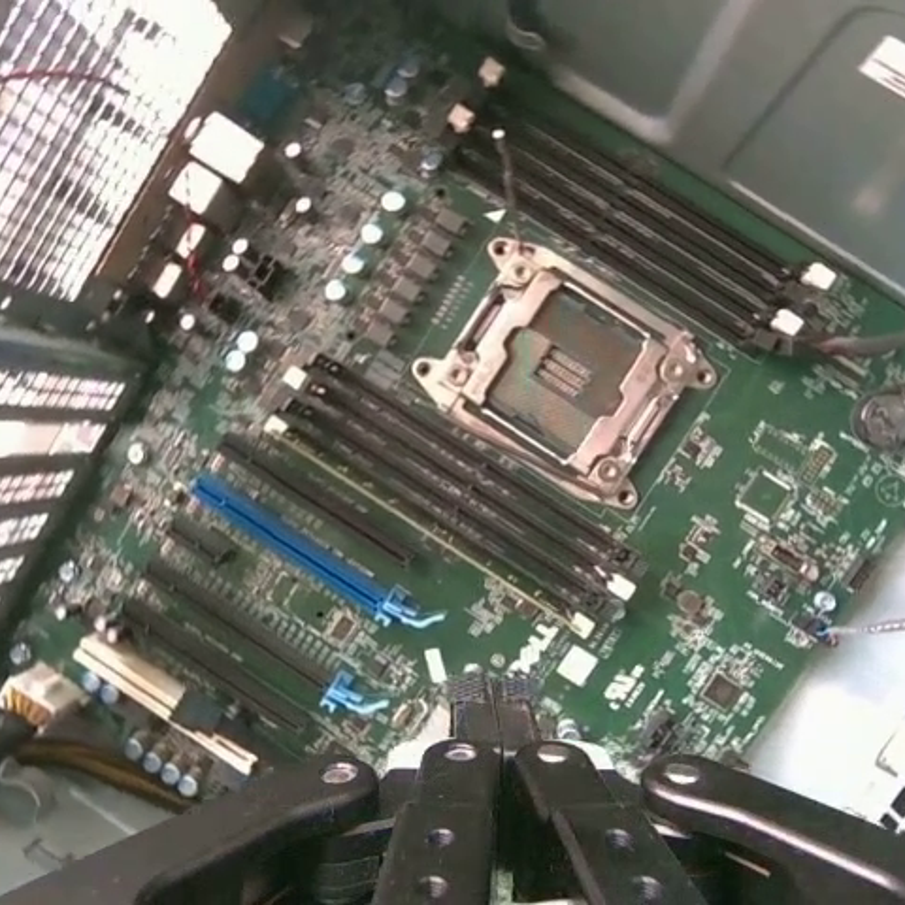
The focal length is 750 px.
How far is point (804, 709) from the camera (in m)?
0.304
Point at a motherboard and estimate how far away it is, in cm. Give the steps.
Location: (481, 415)
Edge pixels: (176, 313), (784, 697)
Size in pixels = sqrt((784 - 176)^2 + (697 - 313)^2) = 719 px
Physical size: about 28.2 cm
Distance = focal length * physical size / size in pixels = 750 * 28.2 / 719 = 29.4 cm
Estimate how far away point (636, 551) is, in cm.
29.1
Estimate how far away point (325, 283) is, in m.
0.297
